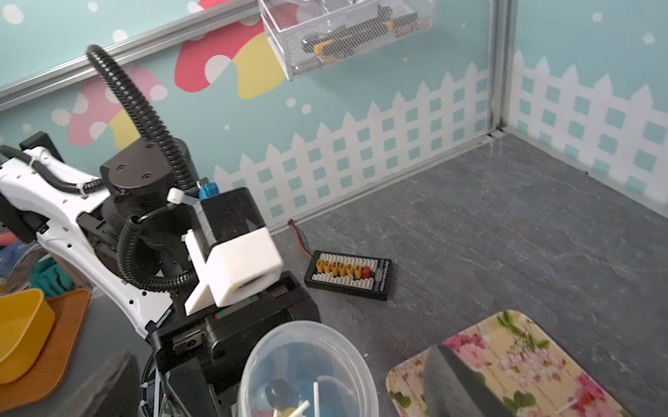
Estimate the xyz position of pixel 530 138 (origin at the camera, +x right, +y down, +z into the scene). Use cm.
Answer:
(42.5, -15.1, 86.6)

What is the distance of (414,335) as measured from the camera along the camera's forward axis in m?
0.56

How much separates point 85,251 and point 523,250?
65.6 cm

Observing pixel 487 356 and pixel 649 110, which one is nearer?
pixel 487 356

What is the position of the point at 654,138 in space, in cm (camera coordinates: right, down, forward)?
(49.9, -10.9, 65.0)

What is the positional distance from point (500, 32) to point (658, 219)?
42.0cm

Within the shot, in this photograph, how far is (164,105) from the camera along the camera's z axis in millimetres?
619

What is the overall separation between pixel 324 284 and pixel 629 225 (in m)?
0.48

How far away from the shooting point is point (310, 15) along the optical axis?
0.58 meters

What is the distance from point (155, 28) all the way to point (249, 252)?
543 mm

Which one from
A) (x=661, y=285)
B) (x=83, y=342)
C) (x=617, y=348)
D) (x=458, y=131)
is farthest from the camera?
(x=458, y=131)

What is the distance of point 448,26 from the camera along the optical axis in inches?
30.07

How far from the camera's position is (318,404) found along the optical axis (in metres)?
0.15

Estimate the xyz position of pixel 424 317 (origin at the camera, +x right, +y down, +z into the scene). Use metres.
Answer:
(0.129, 0.149, 0.582)

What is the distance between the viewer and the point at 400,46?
0.74 m

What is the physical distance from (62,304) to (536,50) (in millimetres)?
1100

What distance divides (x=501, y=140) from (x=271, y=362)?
2.717 feet

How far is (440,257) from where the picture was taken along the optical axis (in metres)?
0.66

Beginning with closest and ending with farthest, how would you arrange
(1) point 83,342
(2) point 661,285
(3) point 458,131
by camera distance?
(2) point 661,285
(1) point 83,342
(3) point 458,131

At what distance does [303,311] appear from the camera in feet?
0.76

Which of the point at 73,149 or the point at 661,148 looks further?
the point at 661,148

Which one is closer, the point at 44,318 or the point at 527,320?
the point at 527,320

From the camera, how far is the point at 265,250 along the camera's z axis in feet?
0.56
